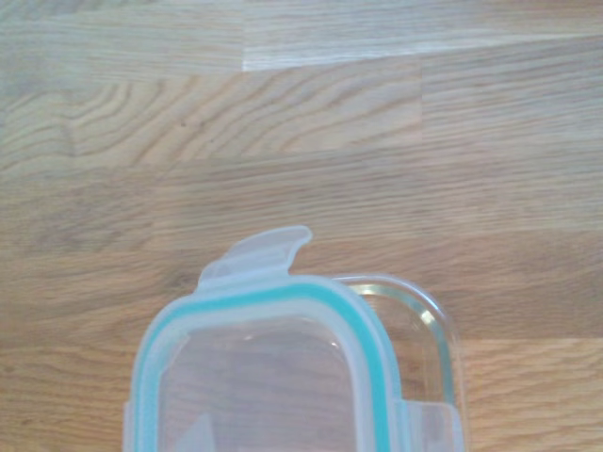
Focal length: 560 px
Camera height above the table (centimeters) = 29
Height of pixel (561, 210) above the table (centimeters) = 0
